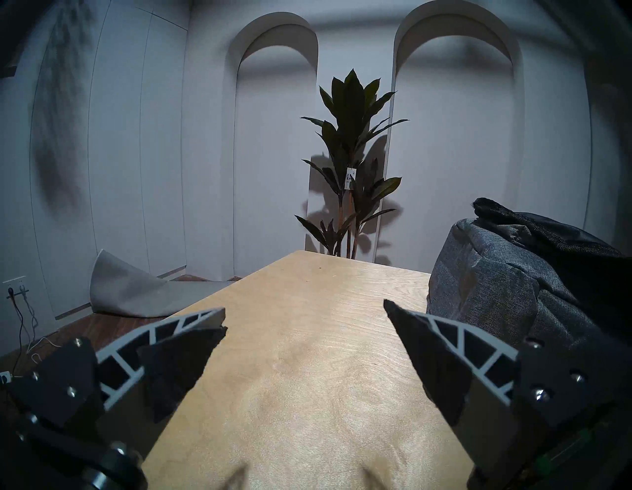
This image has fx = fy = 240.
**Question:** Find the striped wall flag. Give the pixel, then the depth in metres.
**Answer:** I can't find the striped wall flag in this picture.

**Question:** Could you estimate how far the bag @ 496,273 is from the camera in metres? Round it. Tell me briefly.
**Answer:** Roughly 0.2 meters from the viewpoint.

